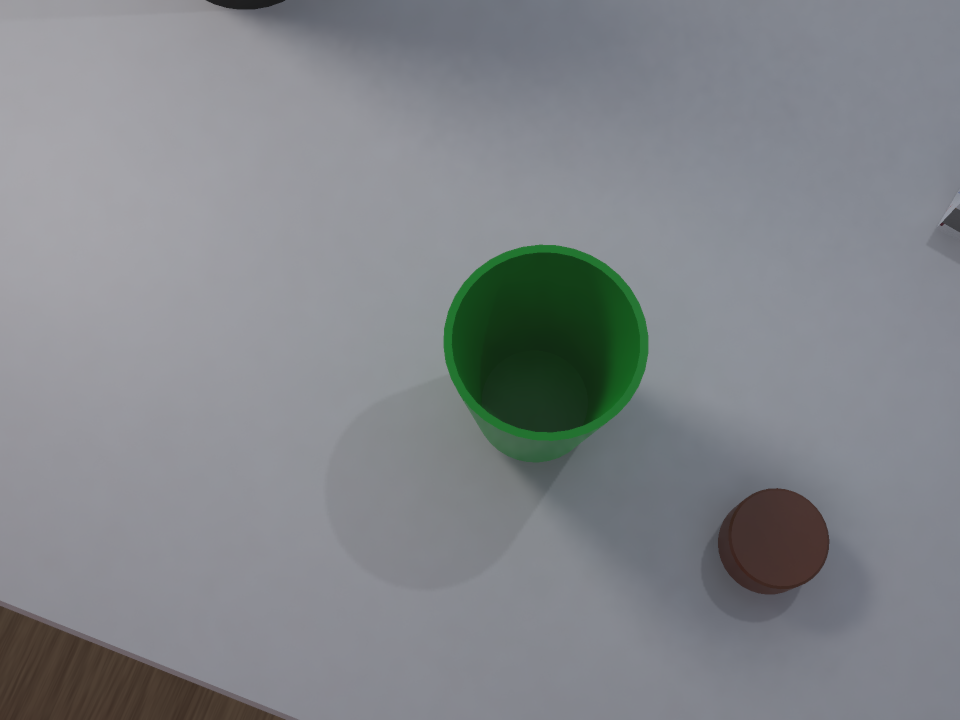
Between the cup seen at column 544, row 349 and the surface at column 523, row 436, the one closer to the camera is the surface at column 523, row 436.
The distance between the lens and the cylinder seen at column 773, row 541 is 47.8 centimetres.
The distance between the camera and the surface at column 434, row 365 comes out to 52.3 centimetres.
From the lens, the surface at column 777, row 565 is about 47.5 centimetres away.
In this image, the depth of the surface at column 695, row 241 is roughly 53.9 centimetres.
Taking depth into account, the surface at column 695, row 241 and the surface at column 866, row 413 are 10.4 centimetres apart.
